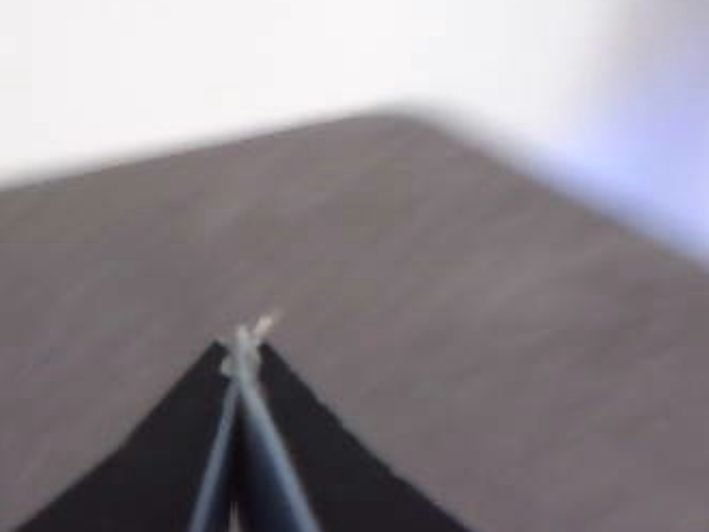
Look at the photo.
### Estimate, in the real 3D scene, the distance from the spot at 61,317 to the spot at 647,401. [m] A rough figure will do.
0.31 metres

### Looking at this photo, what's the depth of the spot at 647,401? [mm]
466 millimetres

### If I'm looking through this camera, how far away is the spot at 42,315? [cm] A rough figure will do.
54 centimetres

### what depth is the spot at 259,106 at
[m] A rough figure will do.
0.80 metres

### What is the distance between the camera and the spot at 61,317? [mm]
538 millimetres

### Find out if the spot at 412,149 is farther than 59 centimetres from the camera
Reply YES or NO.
YES

